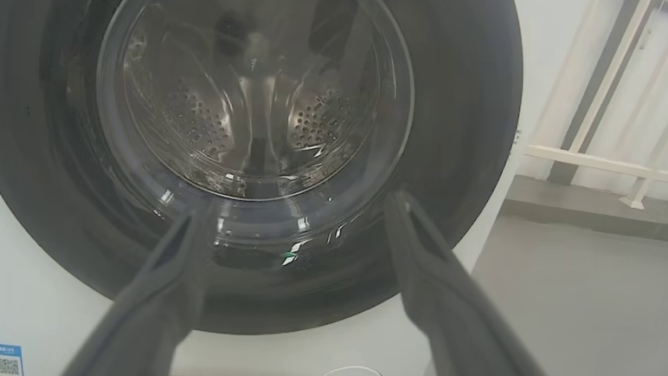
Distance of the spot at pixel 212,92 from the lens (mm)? 396 mm
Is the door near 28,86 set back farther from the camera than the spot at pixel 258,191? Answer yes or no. No
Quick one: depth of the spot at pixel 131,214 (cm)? 39.3 cm
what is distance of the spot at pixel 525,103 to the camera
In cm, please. 42.7 cm
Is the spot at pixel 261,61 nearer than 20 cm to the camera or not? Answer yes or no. No
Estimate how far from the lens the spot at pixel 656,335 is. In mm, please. 1024 mm
